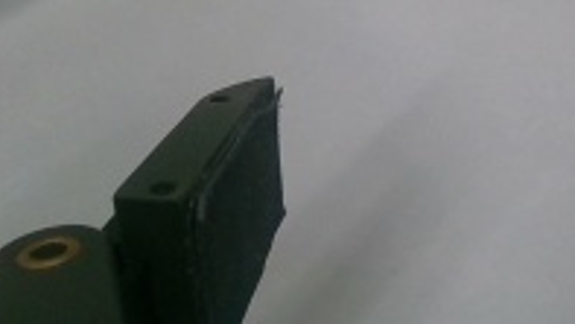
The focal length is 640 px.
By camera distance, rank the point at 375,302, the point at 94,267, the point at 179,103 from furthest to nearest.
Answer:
the point at 179,103 > the point at 375,302 > the point at 94,267

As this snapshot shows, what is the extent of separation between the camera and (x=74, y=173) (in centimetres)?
16.2

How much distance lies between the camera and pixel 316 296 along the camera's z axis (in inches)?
5.91

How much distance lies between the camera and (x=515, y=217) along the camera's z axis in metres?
0.158

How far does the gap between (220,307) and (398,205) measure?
8.8 centimetres

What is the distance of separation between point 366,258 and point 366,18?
0.235 feet

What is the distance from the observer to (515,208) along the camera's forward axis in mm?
159

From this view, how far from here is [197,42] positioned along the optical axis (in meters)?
0.178

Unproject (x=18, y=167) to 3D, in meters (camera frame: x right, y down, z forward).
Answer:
(-0.061, 0.001, 0.163)

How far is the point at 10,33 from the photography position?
0.179m

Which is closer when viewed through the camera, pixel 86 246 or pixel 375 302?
pixel 86 246

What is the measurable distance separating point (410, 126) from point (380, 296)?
0.046 meters

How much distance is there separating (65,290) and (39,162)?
3.99 inches

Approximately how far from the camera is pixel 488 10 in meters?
0.186

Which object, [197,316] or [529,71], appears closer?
[197,316]

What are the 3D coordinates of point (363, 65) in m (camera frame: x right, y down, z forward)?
(0.021, -0.027, 0.176)

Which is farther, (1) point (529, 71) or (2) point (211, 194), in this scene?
(1) point (529, 71)

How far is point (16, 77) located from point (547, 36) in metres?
0.147

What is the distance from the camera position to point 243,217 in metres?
0.087

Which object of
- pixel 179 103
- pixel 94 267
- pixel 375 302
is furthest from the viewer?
pixel 179 103

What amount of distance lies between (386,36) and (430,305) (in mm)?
77

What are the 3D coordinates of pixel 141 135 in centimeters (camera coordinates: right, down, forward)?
(-3.5, -0.7, 16.6)

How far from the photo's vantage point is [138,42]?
17.8 centimetres
